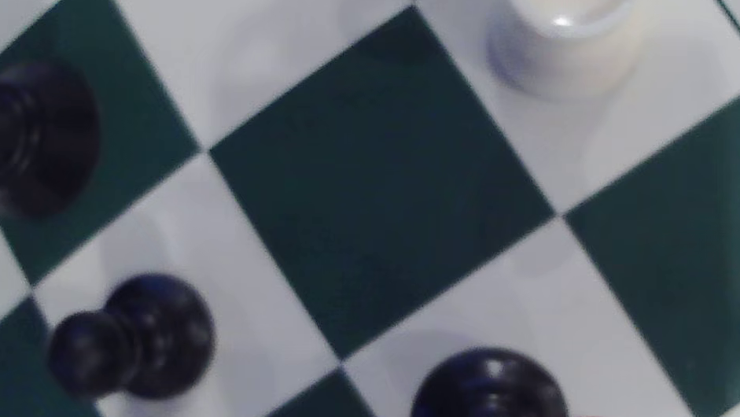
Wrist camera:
1. what is distance of the point at (x=273, y=176) to the camera
Options: 0.139 m | 0.035 m | 0.070 m
0.139 m
2. Where along the depth axis is the point at (x=85, y=279), counting from the camera?
Options: 0.284 m | 0.143 m
0.143 m
3. How far is the point at (x=234, y=262) from where the picture was taken?
Options: 0.039 m | 0.074 m | 0.139 m | 0.021 m
0.139 m
